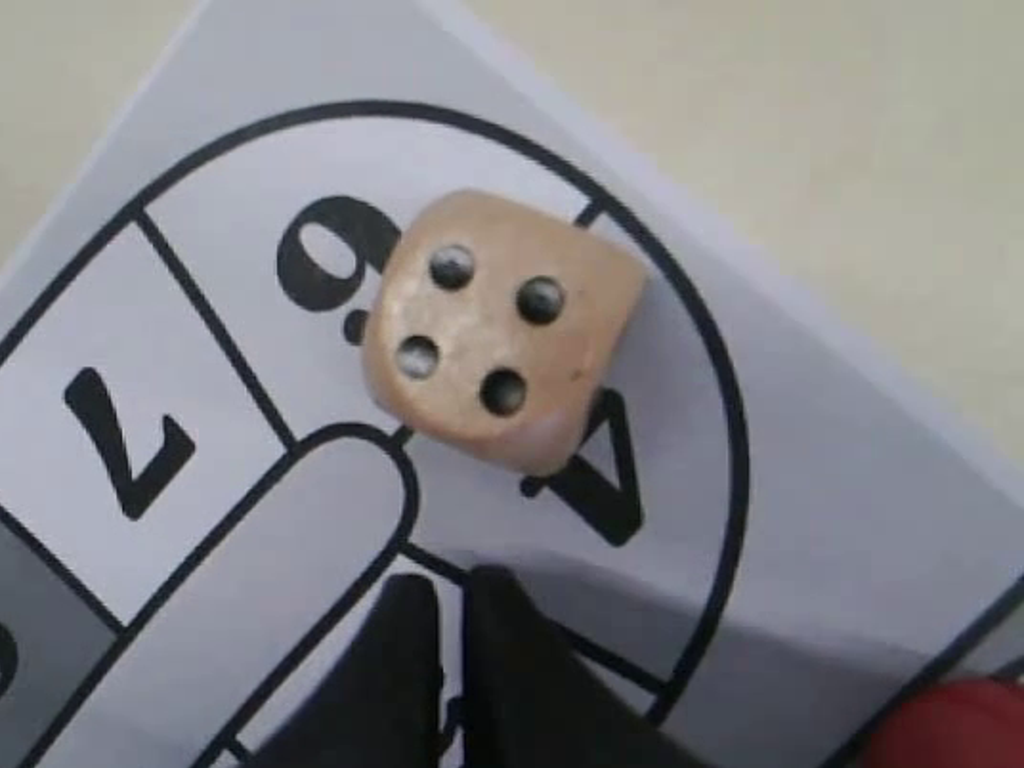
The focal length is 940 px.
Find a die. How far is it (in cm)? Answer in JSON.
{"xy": [503, 306], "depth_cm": 11.1}
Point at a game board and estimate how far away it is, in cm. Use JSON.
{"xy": [142, 501], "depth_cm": 15.4}
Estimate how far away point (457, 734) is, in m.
0.14
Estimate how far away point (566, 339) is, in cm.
10.9
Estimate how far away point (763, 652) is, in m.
0.13
